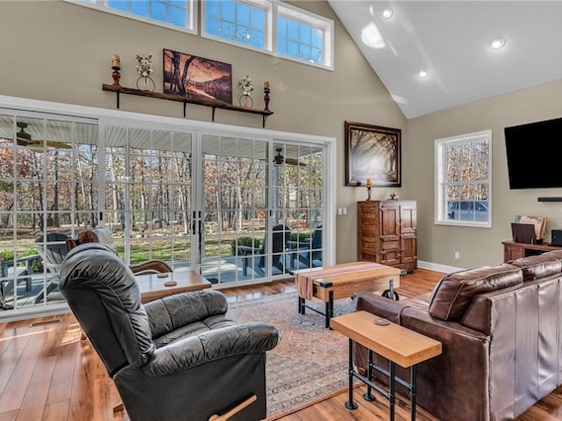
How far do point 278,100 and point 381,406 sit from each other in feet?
13.8

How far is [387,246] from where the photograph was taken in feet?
17.5

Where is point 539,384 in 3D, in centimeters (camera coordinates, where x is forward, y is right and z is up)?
(194, 157, -106)

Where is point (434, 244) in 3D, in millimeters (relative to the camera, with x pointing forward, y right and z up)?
(5872, 2812, -622)

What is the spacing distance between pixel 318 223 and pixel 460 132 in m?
2.84

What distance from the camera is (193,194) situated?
4.43 m

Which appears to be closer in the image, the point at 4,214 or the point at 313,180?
the point at 4,214

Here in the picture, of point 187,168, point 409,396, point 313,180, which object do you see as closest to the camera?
point 409,396

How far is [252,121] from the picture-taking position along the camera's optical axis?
188 inches

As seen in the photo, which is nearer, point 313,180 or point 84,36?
point 84,36

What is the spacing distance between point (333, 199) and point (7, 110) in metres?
4.40

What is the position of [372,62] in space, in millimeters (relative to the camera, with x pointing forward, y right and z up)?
(5762, 1639, 2648)

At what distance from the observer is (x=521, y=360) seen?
70.4 inches

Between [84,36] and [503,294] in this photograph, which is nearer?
[503,294]

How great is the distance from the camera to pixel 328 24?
17.8 ft

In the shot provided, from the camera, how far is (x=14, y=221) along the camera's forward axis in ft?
11.5

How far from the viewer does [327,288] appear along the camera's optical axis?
10.1ft

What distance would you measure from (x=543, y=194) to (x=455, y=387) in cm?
406

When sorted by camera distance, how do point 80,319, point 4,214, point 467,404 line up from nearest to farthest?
point 80,319
point 467,404
point 4,214

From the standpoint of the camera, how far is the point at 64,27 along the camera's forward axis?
3.62m

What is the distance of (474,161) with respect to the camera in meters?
5.34

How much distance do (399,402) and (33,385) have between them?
2500 millimetres

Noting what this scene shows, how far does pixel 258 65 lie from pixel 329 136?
1594 mm
